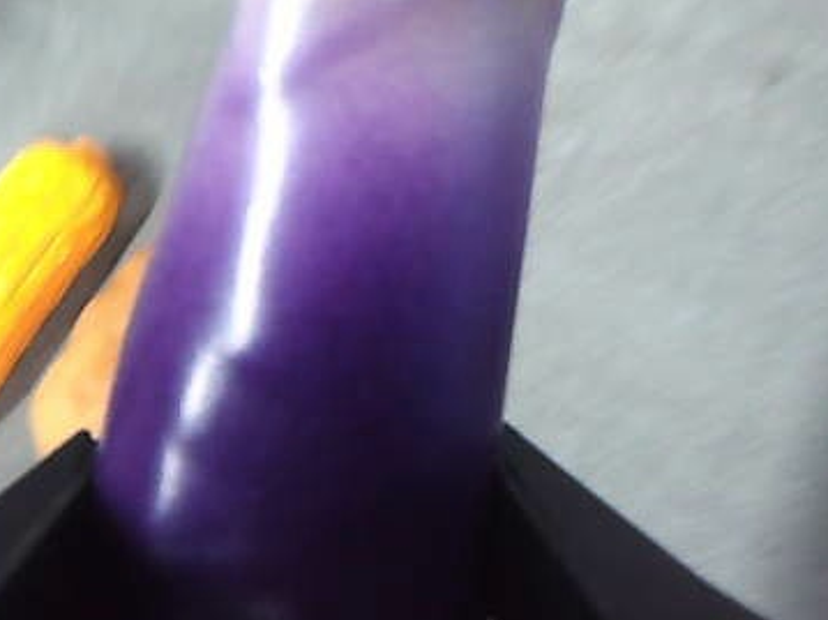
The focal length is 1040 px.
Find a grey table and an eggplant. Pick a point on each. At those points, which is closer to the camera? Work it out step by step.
Grey table: at (727, 240), depth ≈ 32.7 cm
Eggplant: at (335, 310), depth ≈ 9.3 cm
Depths: 9.3 < 32.7
Closer to the camera: eggplant
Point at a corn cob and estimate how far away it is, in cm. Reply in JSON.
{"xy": [1, 286], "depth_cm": 38.9}
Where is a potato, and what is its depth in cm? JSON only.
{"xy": [77, 365], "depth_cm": 34.2}
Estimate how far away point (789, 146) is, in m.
0.332
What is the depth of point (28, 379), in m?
0.407
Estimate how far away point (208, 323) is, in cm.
9.5
